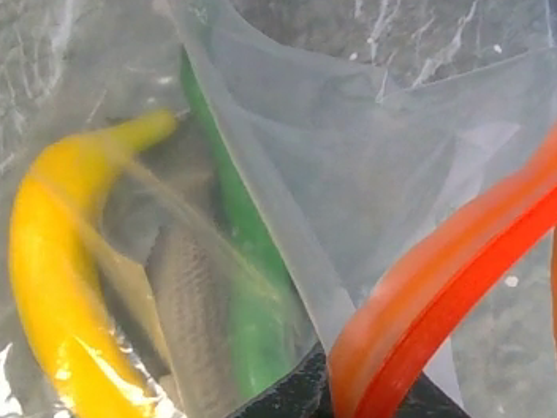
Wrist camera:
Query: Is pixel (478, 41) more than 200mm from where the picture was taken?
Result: yes
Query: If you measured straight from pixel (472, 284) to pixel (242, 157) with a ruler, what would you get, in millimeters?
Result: 249mm
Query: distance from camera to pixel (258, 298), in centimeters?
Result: 32.8cm
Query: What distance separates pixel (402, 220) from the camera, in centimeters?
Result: 35.6cm
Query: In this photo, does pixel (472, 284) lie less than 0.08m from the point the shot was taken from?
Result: no
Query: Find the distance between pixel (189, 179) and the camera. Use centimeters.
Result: 34.0cm
